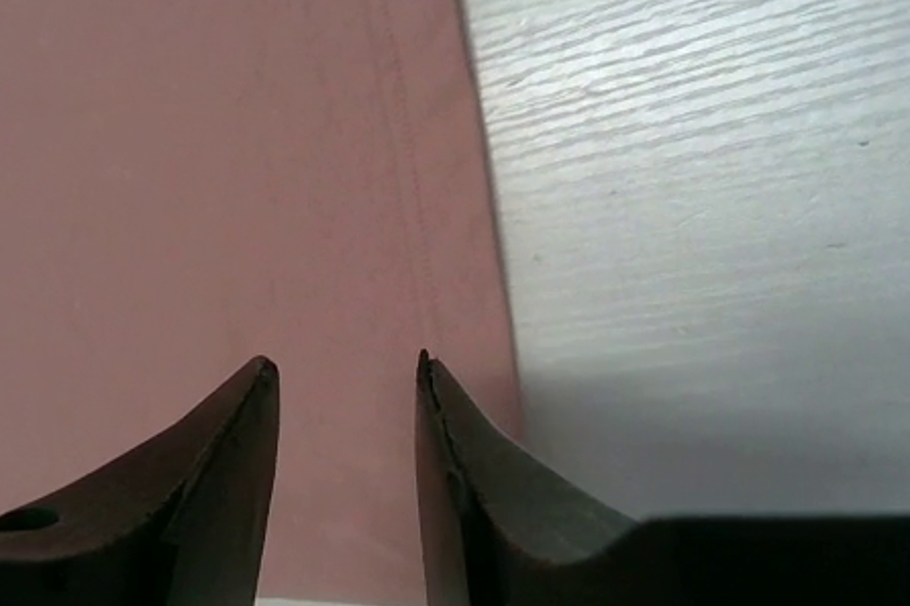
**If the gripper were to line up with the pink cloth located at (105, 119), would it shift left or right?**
left

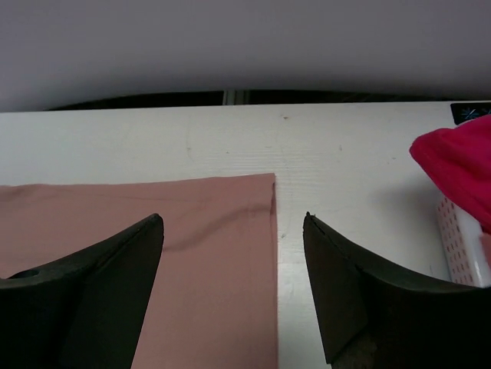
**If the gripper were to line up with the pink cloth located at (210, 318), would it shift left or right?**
left

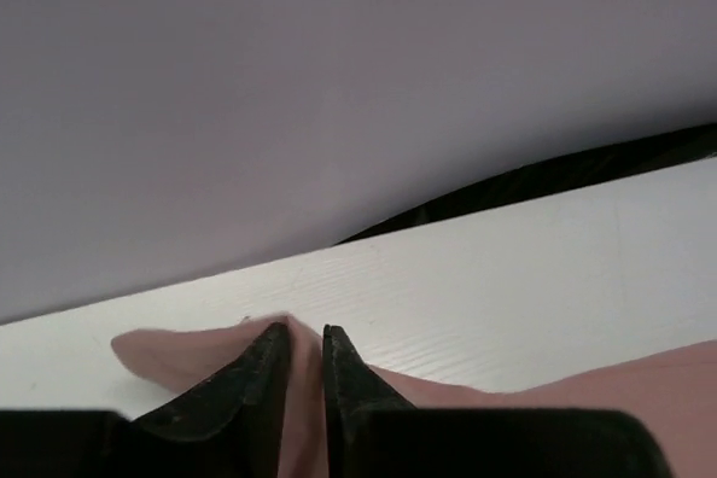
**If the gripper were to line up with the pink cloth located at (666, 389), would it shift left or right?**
right

